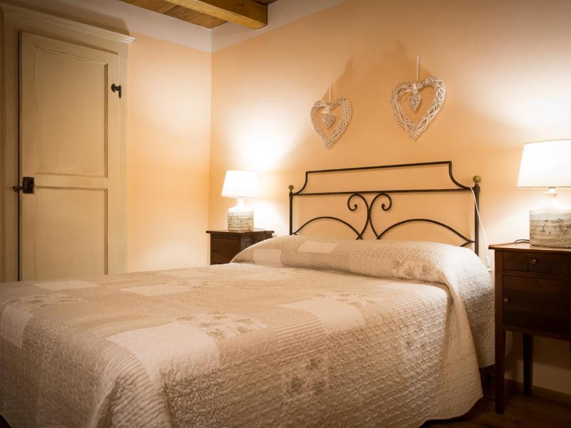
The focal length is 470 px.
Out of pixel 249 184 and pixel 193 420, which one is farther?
pixel 249 184

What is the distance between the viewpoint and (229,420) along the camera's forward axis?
118cm

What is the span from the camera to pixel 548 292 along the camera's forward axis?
1910 millimetres

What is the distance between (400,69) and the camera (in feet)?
9.32

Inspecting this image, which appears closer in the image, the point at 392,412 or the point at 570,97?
the point at 392,412

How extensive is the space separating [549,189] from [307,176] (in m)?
1.66

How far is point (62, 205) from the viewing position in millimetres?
3390

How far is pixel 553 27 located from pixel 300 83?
171 centimetres

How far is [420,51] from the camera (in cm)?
275

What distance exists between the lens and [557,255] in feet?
6.22

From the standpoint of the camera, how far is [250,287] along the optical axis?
2.03 metres

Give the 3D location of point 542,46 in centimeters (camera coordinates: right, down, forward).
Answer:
(125, -81, 227)

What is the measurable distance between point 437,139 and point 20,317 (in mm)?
2209

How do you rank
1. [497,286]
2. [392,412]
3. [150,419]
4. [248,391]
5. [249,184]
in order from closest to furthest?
[150,419] < [248,391] < [392,412] < [497,286] < [249,184]

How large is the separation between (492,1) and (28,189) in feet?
10.1

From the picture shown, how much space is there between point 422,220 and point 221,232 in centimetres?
148

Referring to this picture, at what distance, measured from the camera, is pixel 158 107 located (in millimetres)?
3922

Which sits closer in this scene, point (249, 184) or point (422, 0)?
point (422, 0)

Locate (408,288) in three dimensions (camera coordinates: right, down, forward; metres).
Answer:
(0.52, 0.31, 1.97)

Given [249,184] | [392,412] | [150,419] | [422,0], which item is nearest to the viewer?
[150,419]

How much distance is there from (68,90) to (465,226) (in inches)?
112

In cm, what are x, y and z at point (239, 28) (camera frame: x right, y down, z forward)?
(-38, -156, 396)

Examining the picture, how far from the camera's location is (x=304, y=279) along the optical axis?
2255 millimetres
